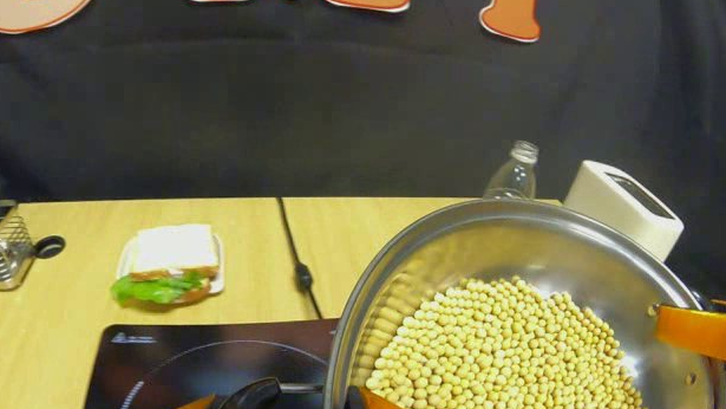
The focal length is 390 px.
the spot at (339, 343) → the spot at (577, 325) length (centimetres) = 20
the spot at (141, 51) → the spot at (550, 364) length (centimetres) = 64
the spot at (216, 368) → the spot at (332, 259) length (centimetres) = 27
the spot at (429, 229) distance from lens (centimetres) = 21
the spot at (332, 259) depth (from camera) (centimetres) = 51
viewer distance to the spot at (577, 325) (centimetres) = 23
